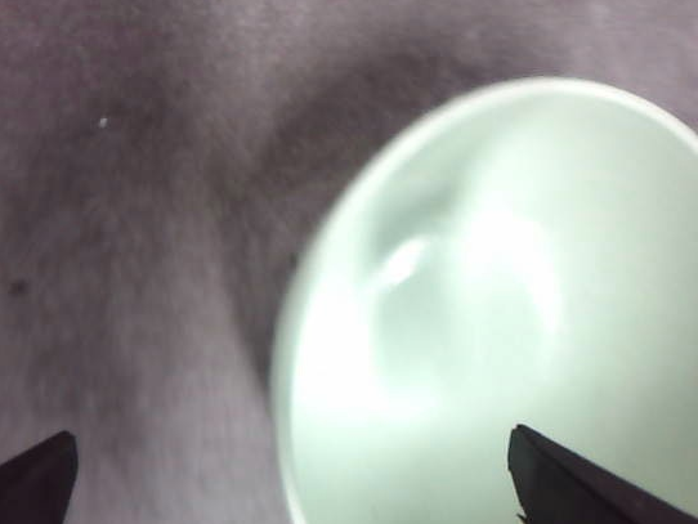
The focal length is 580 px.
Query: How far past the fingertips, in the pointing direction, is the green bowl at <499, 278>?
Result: 3 in.
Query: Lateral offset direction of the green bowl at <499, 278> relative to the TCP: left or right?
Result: Right.
